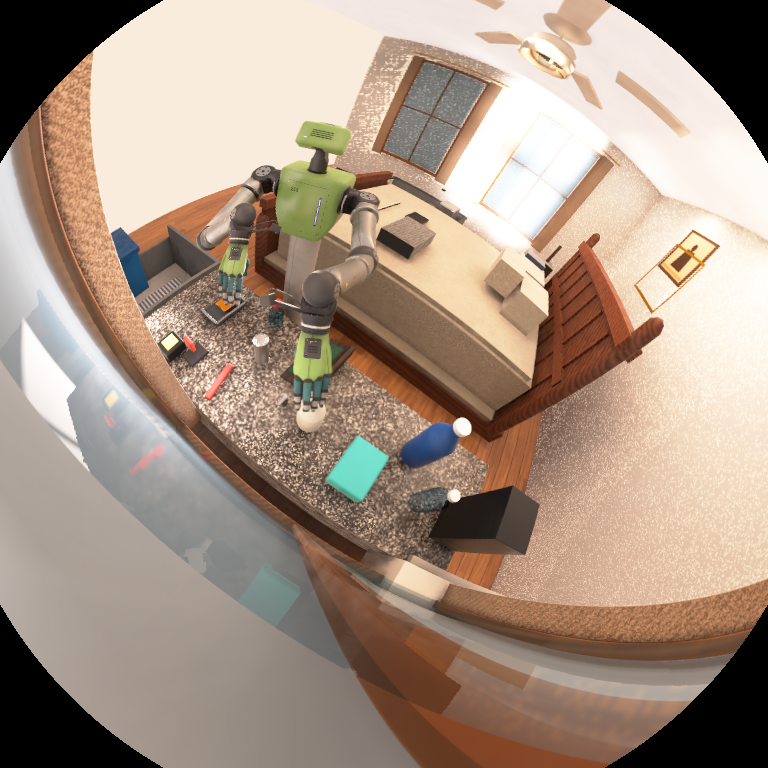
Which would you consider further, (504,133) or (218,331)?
(504,133)

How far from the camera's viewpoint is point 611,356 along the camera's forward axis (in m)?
1.02

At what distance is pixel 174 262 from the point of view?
5.872 ft

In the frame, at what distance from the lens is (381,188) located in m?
2.36

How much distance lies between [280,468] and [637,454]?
2002 mm

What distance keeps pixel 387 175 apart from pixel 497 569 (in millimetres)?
4112

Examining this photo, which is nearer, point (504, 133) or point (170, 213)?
point (170, 213)

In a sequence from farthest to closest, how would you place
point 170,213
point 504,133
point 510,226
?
1. point 510,226
2. point 504,133
3. point 170,213

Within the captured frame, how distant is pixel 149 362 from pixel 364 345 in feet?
5.39

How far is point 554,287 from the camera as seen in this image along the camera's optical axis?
2.26 meters

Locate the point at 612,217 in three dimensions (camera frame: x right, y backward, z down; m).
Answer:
(3.333, -2.315, -2.428)

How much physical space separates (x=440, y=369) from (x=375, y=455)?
125.0cm

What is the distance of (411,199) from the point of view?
244.9 centimetres

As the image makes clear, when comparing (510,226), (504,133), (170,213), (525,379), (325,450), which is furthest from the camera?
(510,226)

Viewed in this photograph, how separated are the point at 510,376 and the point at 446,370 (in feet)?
1.58

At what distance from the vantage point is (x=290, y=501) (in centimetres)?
141.9

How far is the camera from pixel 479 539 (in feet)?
1.95

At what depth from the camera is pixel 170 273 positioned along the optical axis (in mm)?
1738

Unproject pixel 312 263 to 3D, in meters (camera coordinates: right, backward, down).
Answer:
(-0.350, -1.183, -0.589)

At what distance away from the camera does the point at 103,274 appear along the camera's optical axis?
0.764 ft

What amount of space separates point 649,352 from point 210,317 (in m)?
2.90

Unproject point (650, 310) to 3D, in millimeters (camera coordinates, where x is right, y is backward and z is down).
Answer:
(2455, -1510, -677)

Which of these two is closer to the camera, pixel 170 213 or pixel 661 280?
pixel 661 280
